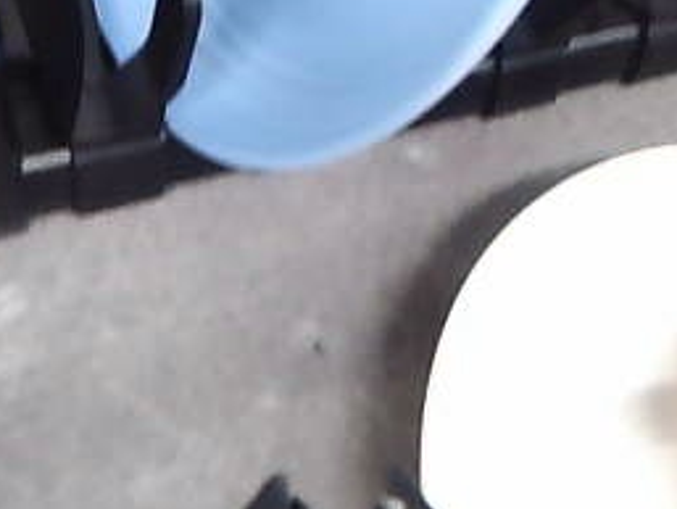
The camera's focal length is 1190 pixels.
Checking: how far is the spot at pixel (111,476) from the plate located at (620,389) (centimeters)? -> I get 13.8 cm.
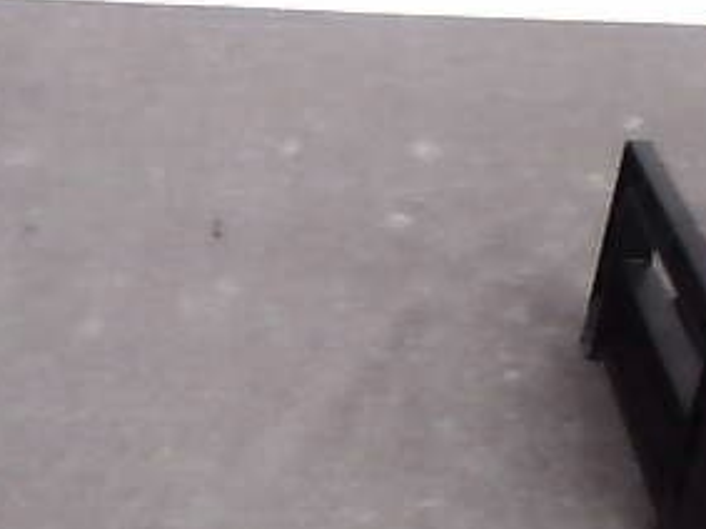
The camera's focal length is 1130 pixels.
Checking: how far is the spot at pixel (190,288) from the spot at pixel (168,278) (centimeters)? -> I get 1.1 cm.
